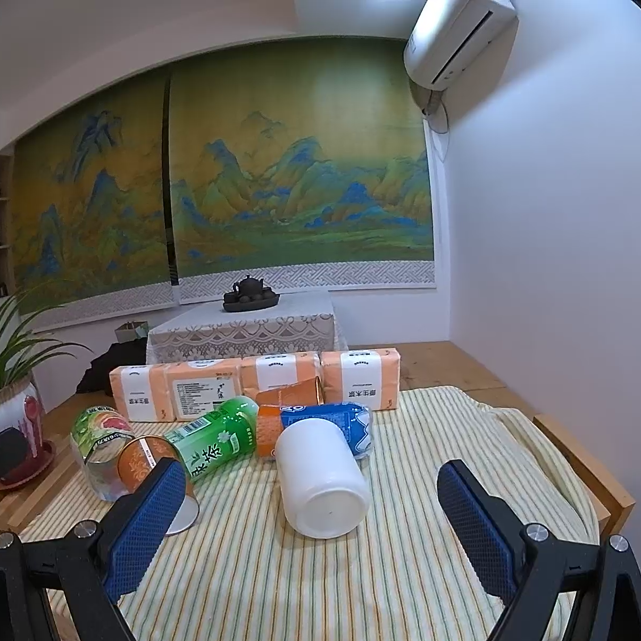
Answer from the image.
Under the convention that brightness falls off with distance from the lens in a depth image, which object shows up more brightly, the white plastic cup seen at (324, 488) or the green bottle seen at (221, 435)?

the white plastic cup

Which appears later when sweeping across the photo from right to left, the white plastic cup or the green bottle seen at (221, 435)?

the green bottle

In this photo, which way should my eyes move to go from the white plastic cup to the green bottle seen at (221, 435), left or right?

left

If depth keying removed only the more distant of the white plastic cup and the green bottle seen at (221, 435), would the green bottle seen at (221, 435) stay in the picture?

no

